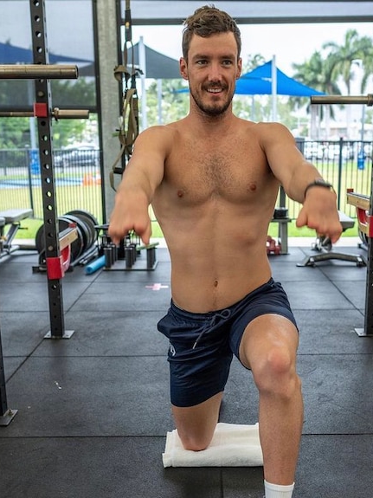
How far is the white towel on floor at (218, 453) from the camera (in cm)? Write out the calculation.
Edge pixels: (165, 445), (260, 444)
Physical size ≈ 37.5 cm
Apparent size = sqrt((260 - 165)^2 + (445 - 444)^2) = 95 px
Focal length ≈ 520 px
Distance = focal length * physical size / apparent size = 520 * 37.5 / 95 = 205.3 cm
